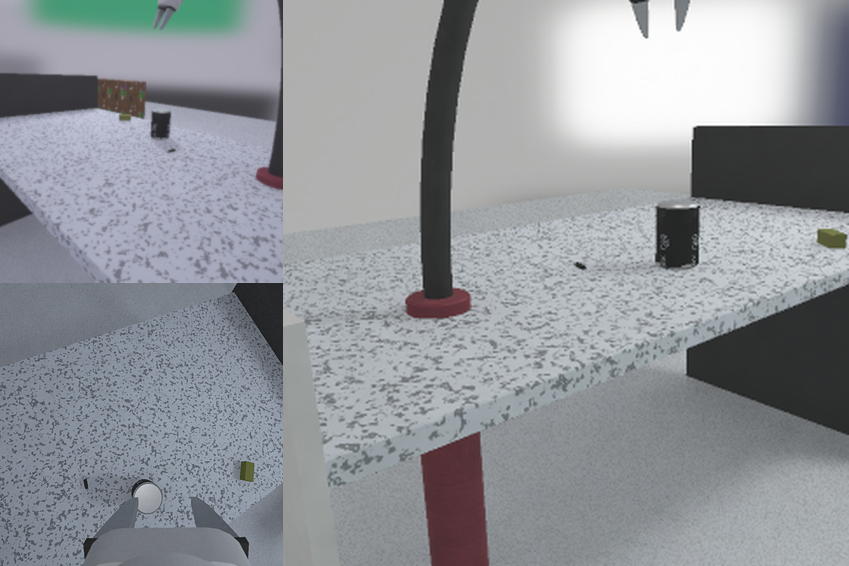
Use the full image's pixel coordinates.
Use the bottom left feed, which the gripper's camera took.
Relative to the camera, is the plug at (85,482) nearer than the can at (147,496)?
no

Please determine how far apart the can at (147,496) and point (30,533) are. No need to be exact.
33 cm

Between point (259,495) and the block at (247,471), what's the distance? No need to be exact.
10 cm

Compute the depth of the block at (247,471) in camera coordinates. No need to be exact.
55 cm

Range to point (215,434)? No need to be exact.
60 cm

How much distance separates the camera from point (259,495)? No need to be exact.
56 cm

Tell which is farther away: point (160,480) or point (110,302).
point (110,302)

Check which of point (30,533) and point (217,443) is farther from the camera.
point (217,443)

